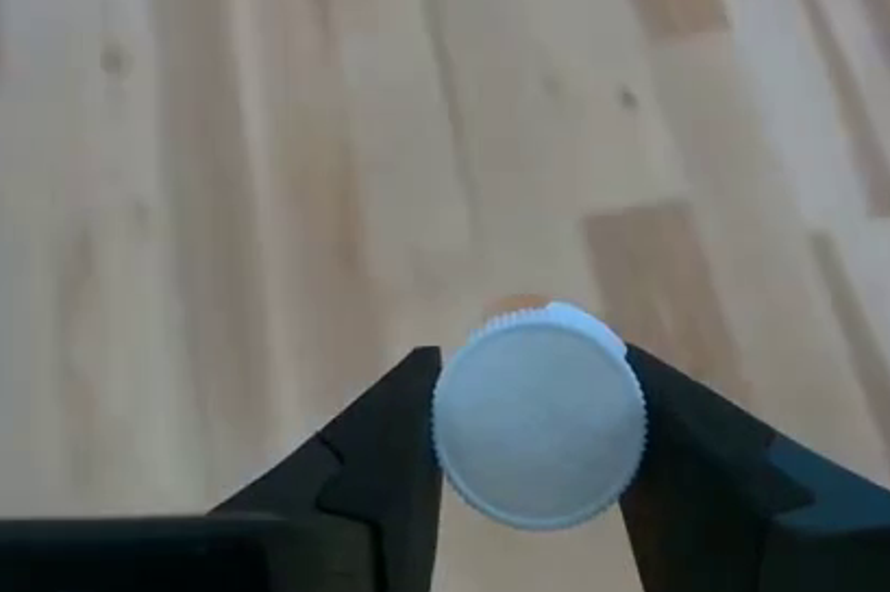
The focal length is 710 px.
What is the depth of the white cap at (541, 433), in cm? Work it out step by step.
True size ≈ 2.6 cm
Edges: (512, 315), (565, 528)
Size in pixels = sqrt((565 - 512)^2 + (528 - 315)^2) = 219 px
Distance = focal length * true size / size in pixels = 710 * 2.6 / 219 = 8.4 cm
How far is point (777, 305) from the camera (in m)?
0.280
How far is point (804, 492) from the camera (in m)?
0.062
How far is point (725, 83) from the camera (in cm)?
30.9
